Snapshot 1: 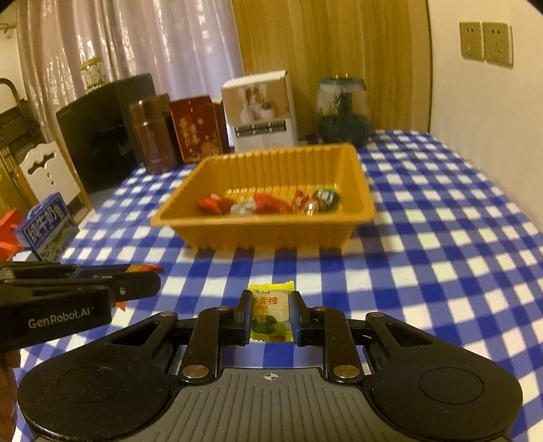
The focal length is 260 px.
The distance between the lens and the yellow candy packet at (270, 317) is 12.7 cm.
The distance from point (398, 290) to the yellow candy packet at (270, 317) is 18.2 cm.
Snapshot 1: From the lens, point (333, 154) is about 41.7 cm away.
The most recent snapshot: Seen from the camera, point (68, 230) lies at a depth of 74.6 cm.
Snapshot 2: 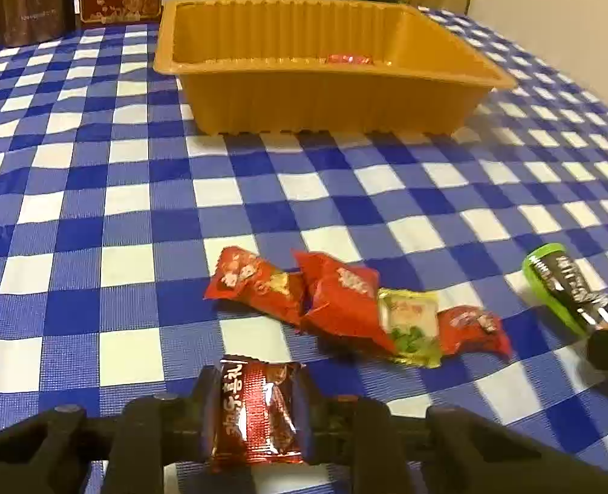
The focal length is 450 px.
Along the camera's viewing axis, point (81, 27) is 48.8 cm out.
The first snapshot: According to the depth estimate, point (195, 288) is 29.4 cm from the camera.
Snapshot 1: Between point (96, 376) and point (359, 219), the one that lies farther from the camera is point (359, 219).
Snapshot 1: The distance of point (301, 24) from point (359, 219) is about 53.4 cm.
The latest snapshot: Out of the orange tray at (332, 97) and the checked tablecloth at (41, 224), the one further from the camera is the orange tray.
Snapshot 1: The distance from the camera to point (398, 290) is 24.5 cm.
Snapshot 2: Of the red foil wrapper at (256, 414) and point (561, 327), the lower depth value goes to the red foil wrapper at (256, 414).
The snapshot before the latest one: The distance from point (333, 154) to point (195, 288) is 30.2 cm.
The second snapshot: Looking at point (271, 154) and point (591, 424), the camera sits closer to point (591, 424).
